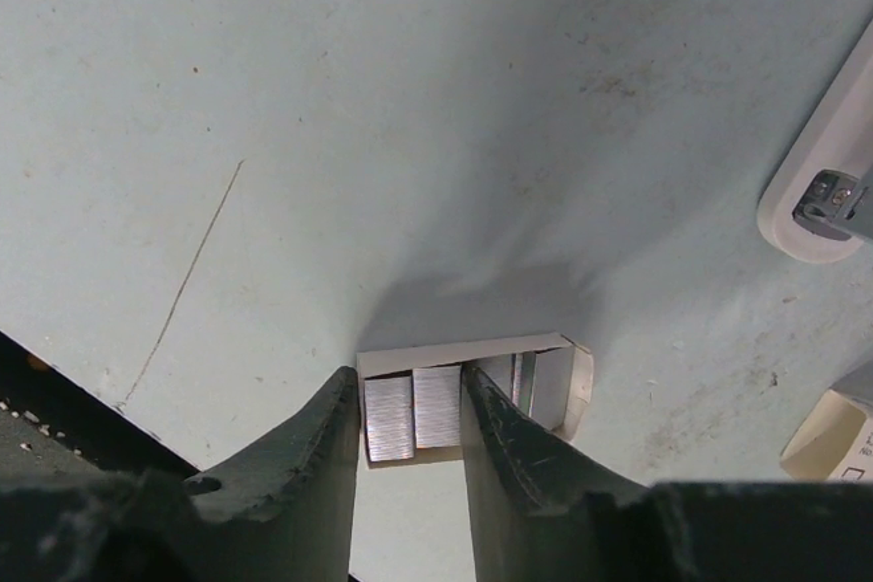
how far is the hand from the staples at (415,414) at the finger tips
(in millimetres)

11mm

